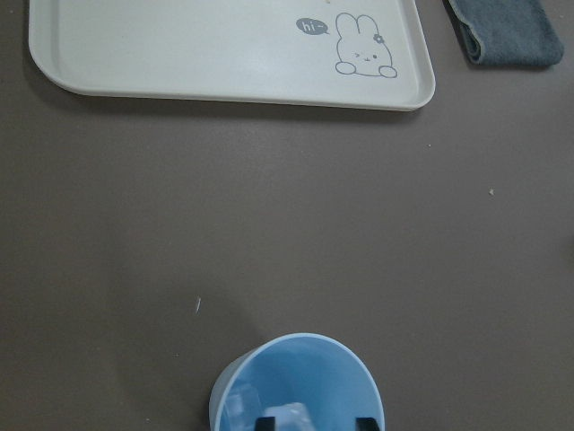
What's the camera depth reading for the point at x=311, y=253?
0.289 m
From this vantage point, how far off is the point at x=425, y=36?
0.389 m
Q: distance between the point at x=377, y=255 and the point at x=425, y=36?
0.223 m
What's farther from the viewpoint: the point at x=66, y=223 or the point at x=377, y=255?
the point at x=377, y=255
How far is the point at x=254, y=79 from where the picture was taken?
0.312 m
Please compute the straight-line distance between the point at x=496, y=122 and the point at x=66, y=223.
0.365 m
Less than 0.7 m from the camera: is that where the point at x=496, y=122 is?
yes
